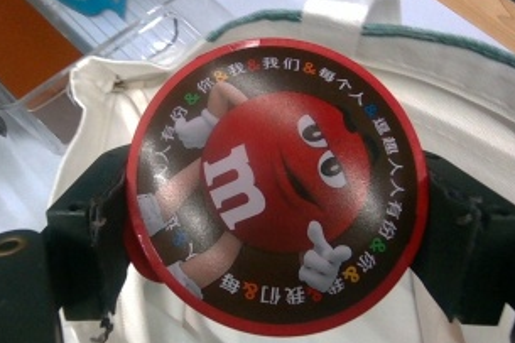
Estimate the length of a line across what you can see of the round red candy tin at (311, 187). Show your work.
True span ~ 6.6 cm
Edges: (127, 187), (426, 187)
Span in the image = 426 - 127 = 299 px
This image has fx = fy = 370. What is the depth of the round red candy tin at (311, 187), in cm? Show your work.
Depth = focal length * true span / span in the image = 370 * 6.6 / 299 = 8.2 cm
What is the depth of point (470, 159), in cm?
16.1
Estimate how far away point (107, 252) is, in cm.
7.3
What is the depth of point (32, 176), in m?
0.263
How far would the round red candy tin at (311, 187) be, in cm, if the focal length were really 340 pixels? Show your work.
Depth = focal length * true span / span in the image = 340 * 6.6 / 299 = 7.5 cm
